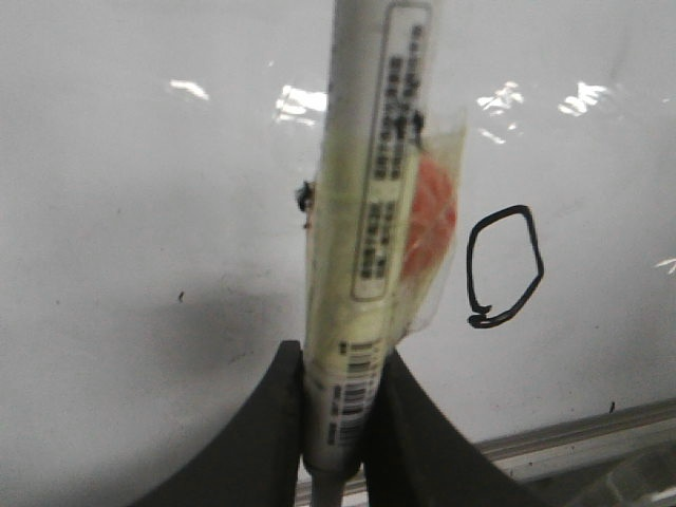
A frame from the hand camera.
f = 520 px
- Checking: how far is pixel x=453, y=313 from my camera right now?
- 17.9 cm.
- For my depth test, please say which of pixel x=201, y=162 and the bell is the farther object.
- Not in frame.
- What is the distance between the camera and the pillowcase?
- Not in view.
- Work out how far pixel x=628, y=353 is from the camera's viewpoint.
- 21.1 cm.
